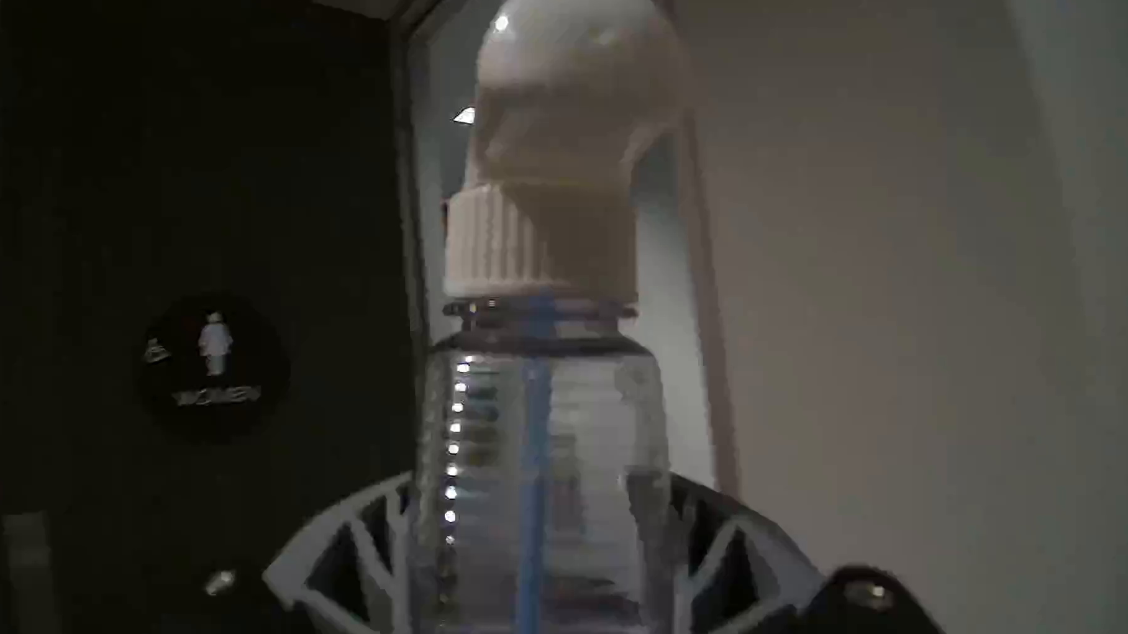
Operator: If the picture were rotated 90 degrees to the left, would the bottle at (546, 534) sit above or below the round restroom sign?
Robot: above
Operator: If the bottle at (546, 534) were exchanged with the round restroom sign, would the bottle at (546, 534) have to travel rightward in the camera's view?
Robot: no
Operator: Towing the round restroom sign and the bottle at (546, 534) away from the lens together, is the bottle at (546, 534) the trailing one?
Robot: yes
